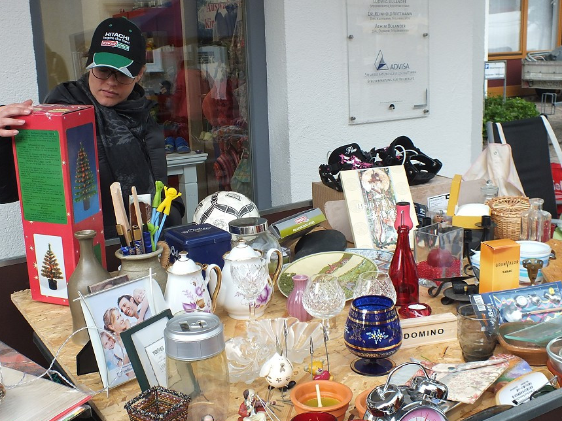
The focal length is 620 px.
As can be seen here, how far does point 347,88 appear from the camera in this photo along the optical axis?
418 cm

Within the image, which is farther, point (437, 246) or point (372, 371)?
point (437, 246)

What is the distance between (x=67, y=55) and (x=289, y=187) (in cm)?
159

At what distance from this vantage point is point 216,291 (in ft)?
5.79

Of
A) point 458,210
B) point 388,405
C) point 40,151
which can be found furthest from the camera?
point 458,210

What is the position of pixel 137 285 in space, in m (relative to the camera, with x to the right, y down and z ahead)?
(-0.37, 0.19, 1.58)

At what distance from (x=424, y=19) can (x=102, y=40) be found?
9.16 feet

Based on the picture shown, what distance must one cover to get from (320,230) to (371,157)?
567 mm

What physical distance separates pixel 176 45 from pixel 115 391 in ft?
9.32

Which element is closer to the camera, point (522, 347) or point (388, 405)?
point (388, 405)

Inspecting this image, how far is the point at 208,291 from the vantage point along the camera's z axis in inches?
68.1

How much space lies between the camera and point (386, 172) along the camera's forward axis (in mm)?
2496

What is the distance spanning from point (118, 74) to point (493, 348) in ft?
5.64

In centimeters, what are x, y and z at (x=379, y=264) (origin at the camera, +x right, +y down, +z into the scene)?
(34, 19, 215)

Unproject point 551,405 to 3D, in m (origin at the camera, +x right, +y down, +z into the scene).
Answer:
(0.51, 0.37, 1.18)

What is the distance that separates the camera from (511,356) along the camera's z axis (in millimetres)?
1529

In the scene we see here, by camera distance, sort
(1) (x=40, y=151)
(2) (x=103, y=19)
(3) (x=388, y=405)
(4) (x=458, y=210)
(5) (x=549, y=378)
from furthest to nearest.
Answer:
1. (2) (x=103, y=19)
2. (4) (x=458, y=210)
3. (1) (x=40, y=151)
4. (5) (x=549, y=378)
5. (3) (x=388, y=405)

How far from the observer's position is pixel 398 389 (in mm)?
1261

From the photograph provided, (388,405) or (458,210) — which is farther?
(458,210)

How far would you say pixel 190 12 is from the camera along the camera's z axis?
12.7ft

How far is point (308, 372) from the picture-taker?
1525 millimetres

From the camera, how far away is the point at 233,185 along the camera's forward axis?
4209 mm

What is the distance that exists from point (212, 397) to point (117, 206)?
0.70 m
